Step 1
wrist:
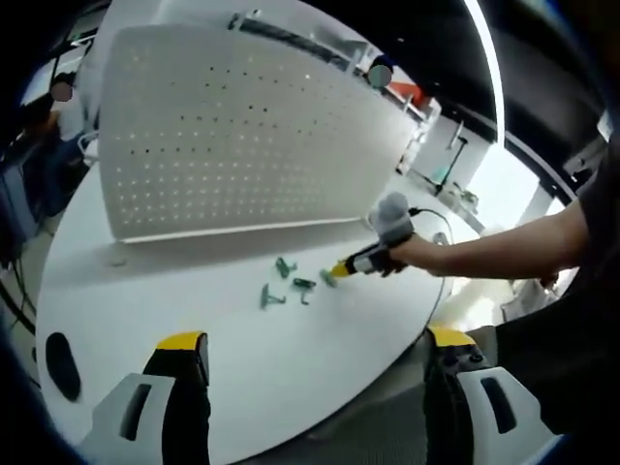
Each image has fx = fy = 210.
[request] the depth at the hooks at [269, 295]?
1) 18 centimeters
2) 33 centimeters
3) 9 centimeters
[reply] 2) 33 centimeters
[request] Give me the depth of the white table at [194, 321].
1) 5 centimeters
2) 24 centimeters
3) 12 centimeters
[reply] 2) 24 centimeters
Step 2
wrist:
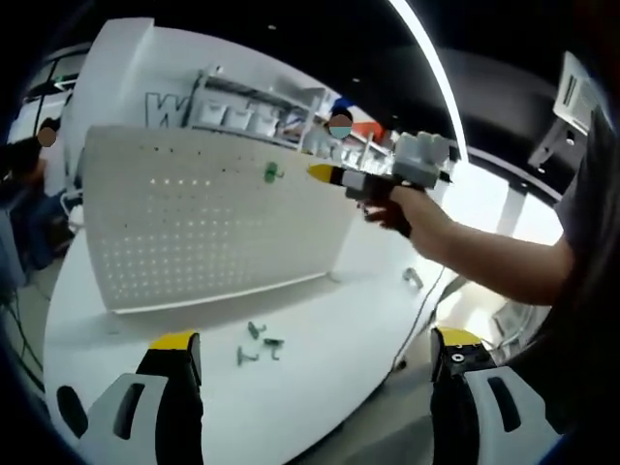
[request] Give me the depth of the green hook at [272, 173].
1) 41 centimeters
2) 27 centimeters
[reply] 1) 41 centimeters
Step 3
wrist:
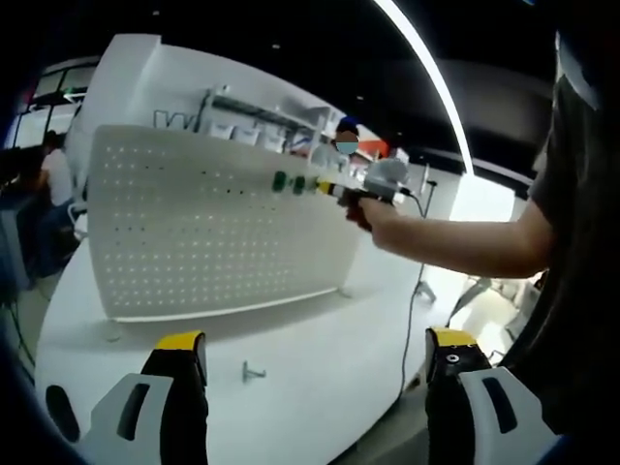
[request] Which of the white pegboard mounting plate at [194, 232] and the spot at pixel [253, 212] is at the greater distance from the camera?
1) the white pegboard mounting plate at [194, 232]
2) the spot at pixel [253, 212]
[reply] 2) the spot at pixel [253, 212]
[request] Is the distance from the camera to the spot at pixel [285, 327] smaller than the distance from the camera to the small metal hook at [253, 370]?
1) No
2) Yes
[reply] 1) No
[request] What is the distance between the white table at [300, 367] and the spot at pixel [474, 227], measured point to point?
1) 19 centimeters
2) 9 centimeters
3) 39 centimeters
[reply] 3) 39 centimeters
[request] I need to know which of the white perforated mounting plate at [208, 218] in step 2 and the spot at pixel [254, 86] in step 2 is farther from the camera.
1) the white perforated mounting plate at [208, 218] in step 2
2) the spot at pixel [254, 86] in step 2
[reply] 2) the spot at pixel [254, 86] in step 2
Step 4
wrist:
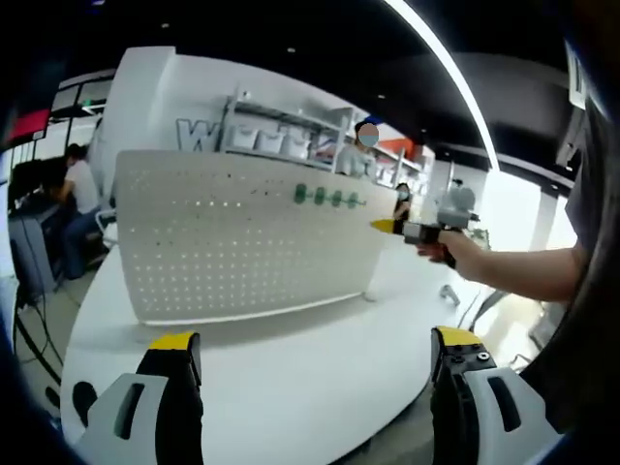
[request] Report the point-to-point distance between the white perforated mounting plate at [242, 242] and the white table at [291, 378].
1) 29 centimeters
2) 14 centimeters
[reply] 1) 29 centimeters
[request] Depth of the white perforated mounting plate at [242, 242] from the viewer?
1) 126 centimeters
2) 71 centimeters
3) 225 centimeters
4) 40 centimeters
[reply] 4) 40 centimeters
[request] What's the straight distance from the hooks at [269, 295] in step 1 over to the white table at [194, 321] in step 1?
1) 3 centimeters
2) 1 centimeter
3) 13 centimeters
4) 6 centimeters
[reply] 3) 13 centimeters
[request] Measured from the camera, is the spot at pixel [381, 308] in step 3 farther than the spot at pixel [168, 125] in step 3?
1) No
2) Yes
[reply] 1) No
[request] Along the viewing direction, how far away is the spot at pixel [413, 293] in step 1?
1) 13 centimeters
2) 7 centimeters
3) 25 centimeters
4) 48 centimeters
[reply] 4) 48 centimeters
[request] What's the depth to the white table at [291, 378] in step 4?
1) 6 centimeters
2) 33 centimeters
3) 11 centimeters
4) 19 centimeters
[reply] 2) 33 centimeters
